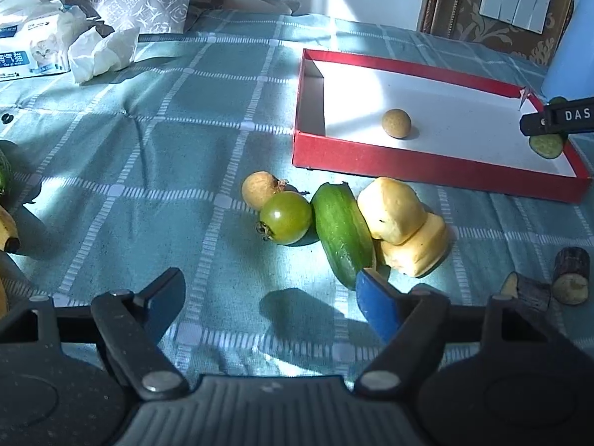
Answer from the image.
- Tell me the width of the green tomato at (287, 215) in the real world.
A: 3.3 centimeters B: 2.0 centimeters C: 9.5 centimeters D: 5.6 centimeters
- A
